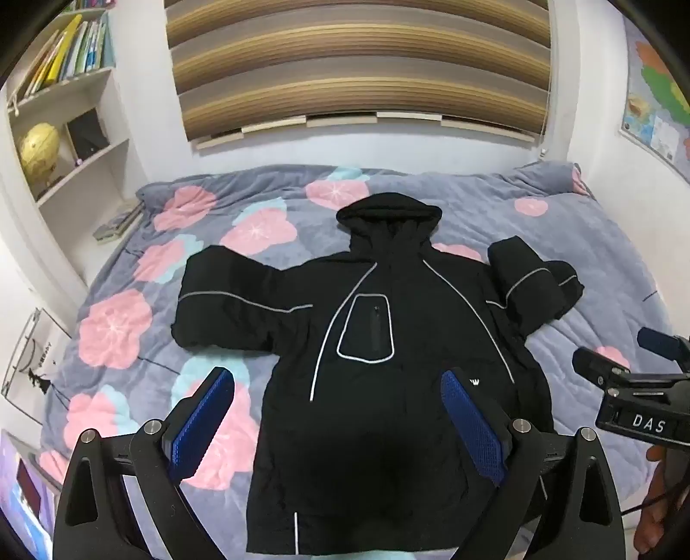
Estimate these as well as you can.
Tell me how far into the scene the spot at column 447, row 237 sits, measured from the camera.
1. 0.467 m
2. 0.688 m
2.
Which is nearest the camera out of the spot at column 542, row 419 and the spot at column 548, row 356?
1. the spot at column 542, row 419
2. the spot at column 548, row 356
1.
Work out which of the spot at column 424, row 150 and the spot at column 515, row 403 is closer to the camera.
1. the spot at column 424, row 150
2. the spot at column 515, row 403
2.
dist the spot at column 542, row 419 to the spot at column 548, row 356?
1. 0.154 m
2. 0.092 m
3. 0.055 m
1.
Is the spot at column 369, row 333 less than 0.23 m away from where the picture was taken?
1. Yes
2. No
2.
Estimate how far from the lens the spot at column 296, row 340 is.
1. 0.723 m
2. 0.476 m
2.
